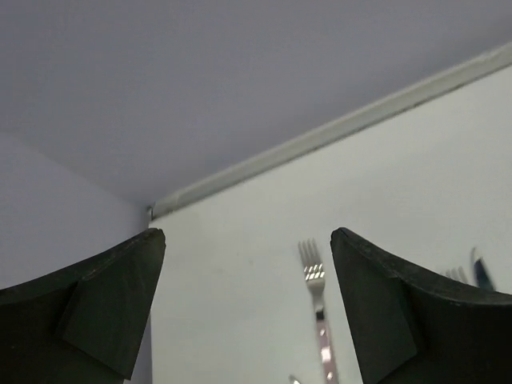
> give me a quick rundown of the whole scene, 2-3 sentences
A wrist or gripper camera looks at a white surface bordered by plain greyish-purple walls, with two dark gripper fingers at the lower edges. A silvery fork lies between the fingers, and more utensils are partly hidden behind the right finger, including what look like fork tines and a dark pointed tip. The image is a bit dim and soft.
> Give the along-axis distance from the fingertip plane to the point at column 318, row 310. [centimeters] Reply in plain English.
5.5 cm in the pointing direction.
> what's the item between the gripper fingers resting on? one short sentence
The fork is resting on a flat white surface.
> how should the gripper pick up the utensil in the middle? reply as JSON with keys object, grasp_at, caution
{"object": "fork", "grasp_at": "the handle, with the fingers closing across its narrow width", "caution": "it lies flat, so come in low and slow to avoid hitting the surface, and keep off the tines"}
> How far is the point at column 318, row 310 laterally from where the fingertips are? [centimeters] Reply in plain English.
Roughly 8.3 cm right.
